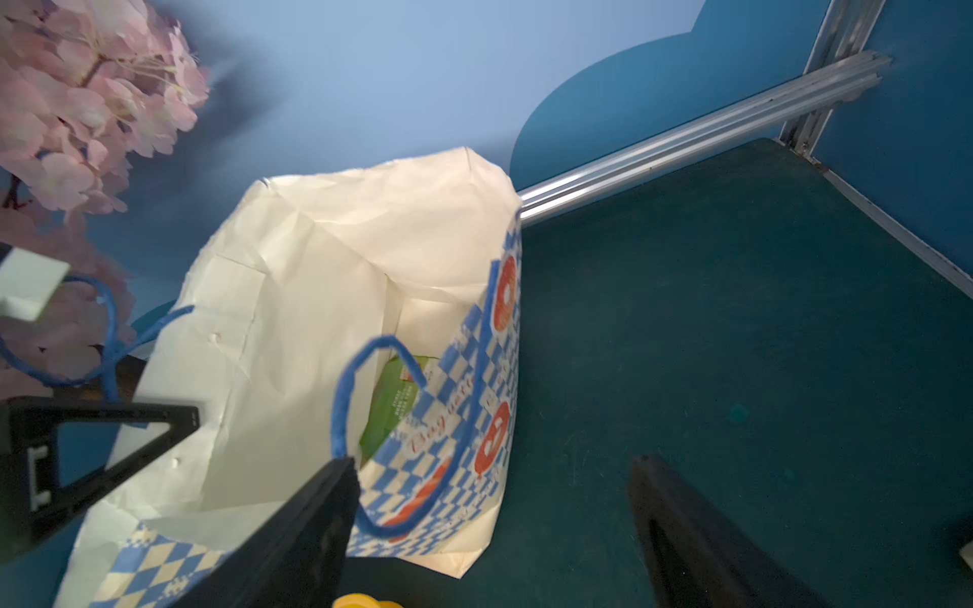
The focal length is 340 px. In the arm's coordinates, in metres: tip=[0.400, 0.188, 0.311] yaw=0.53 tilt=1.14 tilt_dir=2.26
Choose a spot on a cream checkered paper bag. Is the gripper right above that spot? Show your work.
Cream checkered paper bag: at (352, 256)
Going straight down, the gripper lands at: (589, 544)
Gap right in the image ≈ -0.175 m
Gap up in the image ≈ 0.215 m
Image right, in the arm's axes = (cos(yaw), sin(yaw)) = (cos(0.53), sin(0.53)) = (0.863, 0.506)
Image up, in the arm's axes = (-sin(yaw), cos(yaw)) = (-0.506, 0.863)
Move = gap right · image right + gap up · image up = -0.175 · (0.863, 0.506) + 0.215 · (-0.506, 0.863) = (-0.260, 0.097) m
Goal = tip + move = (0.400, 0.188) + (-0.260, 0.097) = (0.140, 0.285) m
Distance to move = √((-0.260)² + 0.097²) = 0.278 m
Lined up (within 0.02 m)? 0.278 ≥ 0.02, so no
